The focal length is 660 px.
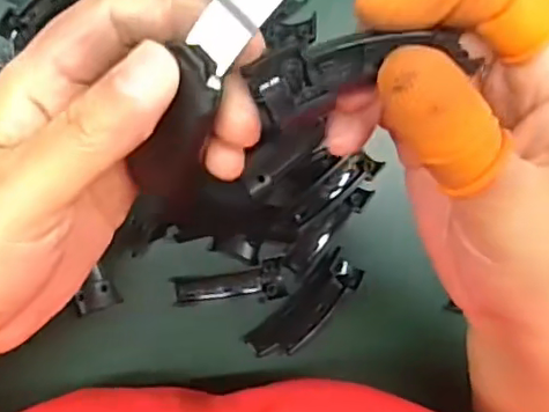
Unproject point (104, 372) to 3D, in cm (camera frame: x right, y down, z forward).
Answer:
(-9.3, 9.1, 34.7)

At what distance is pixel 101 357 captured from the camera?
0.345 metres

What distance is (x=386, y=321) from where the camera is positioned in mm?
394

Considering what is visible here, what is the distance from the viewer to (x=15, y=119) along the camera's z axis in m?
0.188

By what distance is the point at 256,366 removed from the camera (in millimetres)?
376

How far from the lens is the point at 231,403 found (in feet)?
0.879

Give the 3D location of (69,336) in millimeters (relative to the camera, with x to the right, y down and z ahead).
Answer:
(-108, 69, 336)

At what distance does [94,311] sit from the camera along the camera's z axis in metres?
0.343

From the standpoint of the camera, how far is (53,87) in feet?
0.626

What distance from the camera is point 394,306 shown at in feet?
1.289

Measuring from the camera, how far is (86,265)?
0.240 m

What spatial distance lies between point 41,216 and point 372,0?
0.347ft

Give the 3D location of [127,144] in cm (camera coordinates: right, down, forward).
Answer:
(-4.0, -1.6, 18.0)
